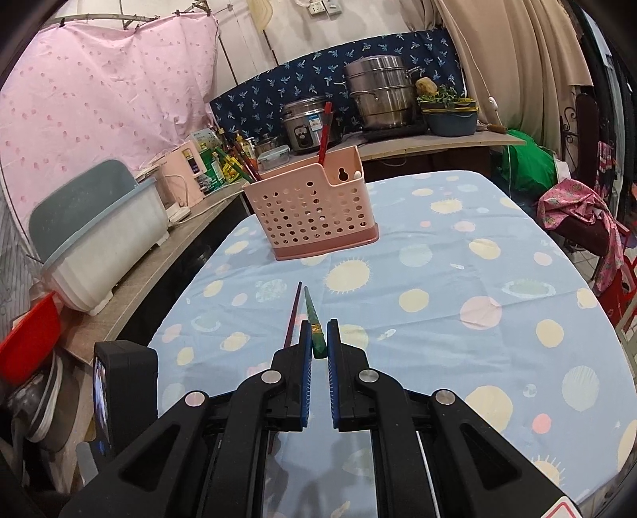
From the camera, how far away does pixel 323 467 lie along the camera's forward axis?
15.3cm

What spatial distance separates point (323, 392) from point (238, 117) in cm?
152.8

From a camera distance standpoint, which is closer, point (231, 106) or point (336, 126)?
point (336, 126)

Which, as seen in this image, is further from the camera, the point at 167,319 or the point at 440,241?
the point at 167,319

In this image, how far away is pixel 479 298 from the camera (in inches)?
9.08

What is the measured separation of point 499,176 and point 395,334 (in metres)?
1.009

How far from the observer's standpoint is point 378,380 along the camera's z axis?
0.072 metres

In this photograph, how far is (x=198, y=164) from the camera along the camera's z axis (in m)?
0.812

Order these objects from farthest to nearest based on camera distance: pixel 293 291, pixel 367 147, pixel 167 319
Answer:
pixel 367 147, pixel 167 319, pixel 293 291

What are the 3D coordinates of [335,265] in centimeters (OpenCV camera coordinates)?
(2.3, -0.3, 36.8)

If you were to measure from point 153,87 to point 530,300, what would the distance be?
1.499 metres

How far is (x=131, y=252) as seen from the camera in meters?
0.475

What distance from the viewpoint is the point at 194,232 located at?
56.5 cm

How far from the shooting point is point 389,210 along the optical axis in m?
0.450

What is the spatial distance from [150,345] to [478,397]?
486 mm

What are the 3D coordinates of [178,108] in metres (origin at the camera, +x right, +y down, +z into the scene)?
(-0.745, -0.837, 0.937)

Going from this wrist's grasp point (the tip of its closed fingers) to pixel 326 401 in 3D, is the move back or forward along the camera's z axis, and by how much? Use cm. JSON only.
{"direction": "forward", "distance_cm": 7.7}

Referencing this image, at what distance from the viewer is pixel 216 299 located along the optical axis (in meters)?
0.401

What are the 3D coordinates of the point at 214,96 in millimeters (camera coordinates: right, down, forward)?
(-665, -1081, 1178)

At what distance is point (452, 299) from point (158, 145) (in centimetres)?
120.2

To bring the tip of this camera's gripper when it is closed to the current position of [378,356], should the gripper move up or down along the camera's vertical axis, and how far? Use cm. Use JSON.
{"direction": "down", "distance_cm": 5.0}

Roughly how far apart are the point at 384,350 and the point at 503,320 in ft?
0.430

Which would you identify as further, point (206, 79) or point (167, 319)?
point (206, 79)

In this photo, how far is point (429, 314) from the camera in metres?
0.244

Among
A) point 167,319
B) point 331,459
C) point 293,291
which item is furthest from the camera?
point 167,319

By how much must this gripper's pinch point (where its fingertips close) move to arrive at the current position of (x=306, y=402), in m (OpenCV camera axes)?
(-0.005, 0.006, -0.060)

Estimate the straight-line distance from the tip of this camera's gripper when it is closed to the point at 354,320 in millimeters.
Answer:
153
